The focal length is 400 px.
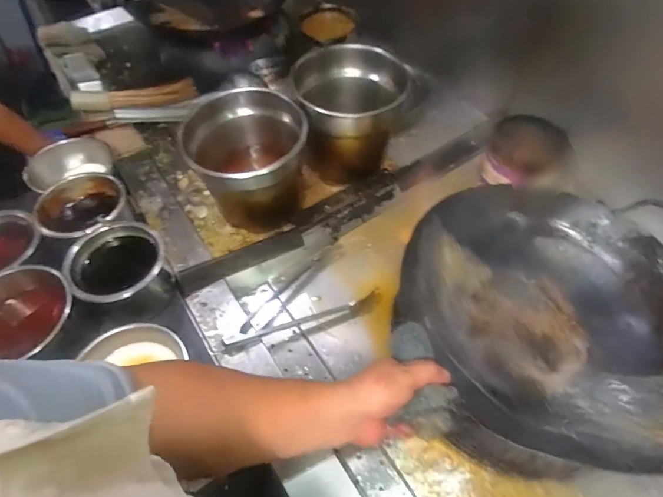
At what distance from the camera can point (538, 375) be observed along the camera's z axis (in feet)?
2.008

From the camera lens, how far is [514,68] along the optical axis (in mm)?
1325

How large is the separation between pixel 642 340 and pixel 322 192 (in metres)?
0.645

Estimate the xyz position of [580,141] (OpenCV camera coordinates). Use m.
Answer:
(0.831, -0.360, 1.344)

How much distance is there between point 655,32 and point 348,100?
3.248 feet

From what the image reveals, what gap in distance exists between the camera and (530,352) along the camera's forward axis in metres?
0.652

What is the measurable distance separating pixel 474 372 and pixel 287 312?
34.2 cm

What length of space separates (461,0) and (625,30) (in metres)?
0.497

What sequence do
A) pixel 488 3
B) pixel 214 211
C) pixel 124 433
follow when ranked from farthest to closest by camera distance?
pixel 488 3 → pixel 214 211 → pixel 124 433

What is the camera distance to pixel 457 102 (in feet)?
4.528

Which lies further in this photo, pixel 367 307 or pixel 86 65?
pixel 86 65

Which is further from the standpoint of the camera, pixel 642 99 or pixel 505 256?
pixel 642 99

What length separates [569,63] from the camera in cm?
128.2

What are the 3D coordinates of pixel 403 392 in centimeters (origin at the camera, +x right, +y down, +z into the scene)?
(7.4, 14.9, 41.6)

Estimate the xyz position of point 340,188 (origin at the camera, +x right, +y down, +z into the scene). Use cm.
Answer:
(2.2, -14.1, 94.0)

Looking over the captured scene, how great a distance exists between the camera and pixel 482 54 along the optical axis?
131.7 centimetres

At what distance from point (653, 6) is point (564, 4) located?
235 millimetres

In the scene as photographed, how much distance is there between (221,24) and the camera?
1222 millimetres

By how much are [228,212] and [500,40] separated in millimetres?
1050

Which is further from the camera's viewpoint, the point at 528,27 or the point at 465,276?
the point at 528,27

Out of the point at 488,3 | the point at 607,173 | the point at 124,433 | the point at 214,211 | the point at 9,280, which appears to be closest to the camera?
the point at 124,433

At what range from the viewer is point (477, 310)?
0.672 metres

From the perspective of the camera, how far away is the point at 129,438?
0.231m
